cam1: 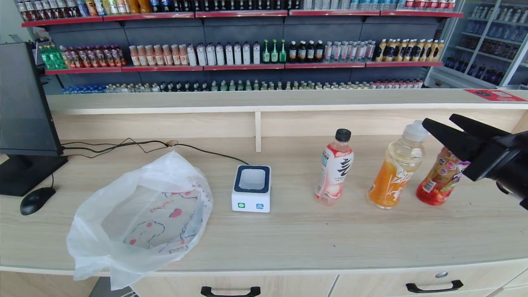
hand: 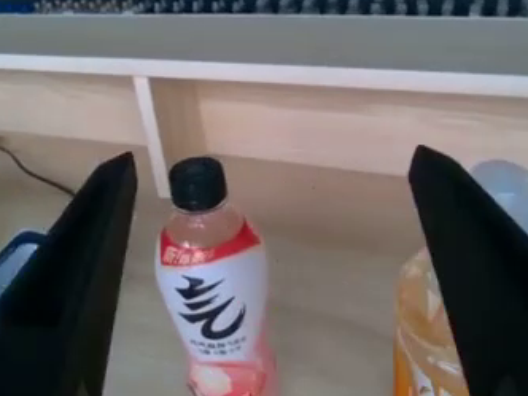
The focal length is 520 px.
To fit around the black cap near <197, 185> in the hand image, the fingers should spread 2.8 cm.
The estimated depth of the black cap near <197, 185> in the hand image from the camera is 26.0 cm.
